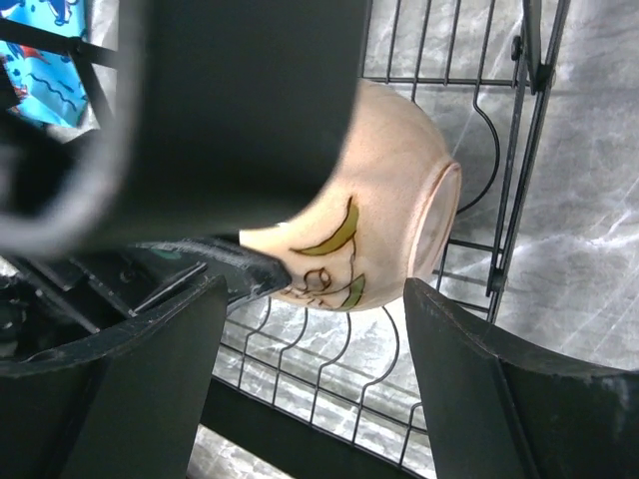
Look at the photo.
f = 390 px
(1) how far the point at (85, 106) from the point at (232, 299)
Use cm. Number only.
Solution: 38.3
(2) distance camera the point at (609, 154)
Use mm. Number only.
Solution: 207
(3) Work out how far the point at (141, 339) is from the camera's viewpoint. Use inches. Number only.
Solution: 3.4
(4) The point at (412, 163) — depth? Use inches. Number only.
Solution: 5.8
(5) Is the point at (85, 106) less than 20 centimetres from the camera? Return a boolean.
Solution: false
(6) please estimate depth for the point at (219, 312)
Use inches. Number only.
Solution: 5.5
